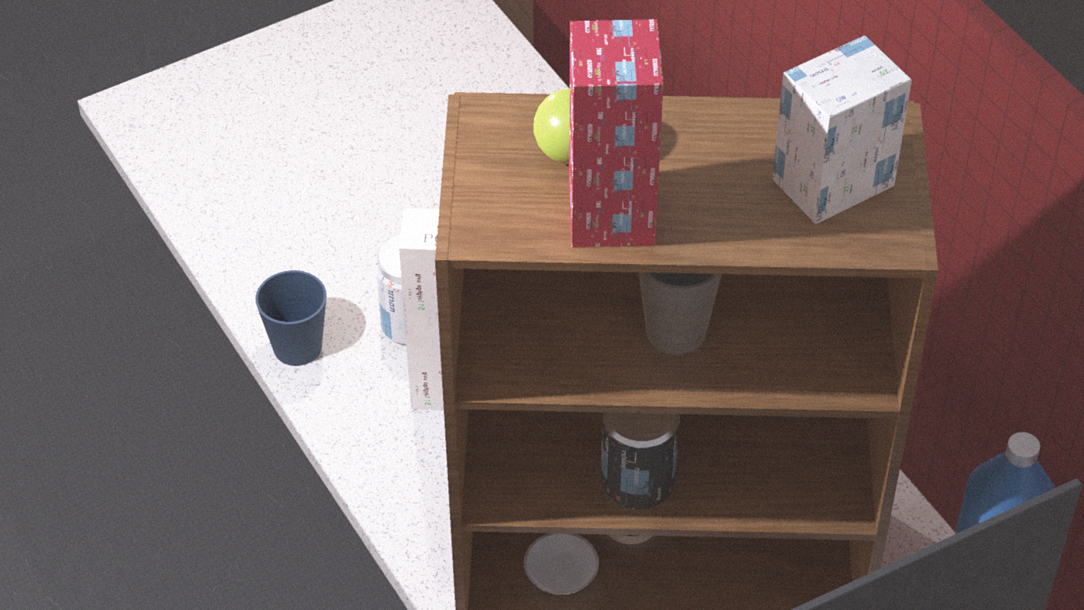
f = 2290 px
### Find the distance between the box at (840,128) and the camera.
About 1.90 m from the camera.

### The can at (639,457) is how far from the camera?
I'd say 2.19 m.

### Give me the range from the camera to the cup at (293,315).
About 2.66 m from the camera.

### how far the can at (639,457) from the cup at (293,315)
It comes to 0.62 m.

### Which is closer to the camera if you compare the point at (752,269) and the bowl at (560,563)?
The point at (752,269), it seems.

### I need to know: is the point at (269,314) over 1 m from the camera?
Yes

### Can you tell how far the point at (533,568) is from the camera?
I'd say 2.43 m.

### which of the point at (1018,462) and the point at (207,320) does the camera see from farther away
It's the point at (207,320).

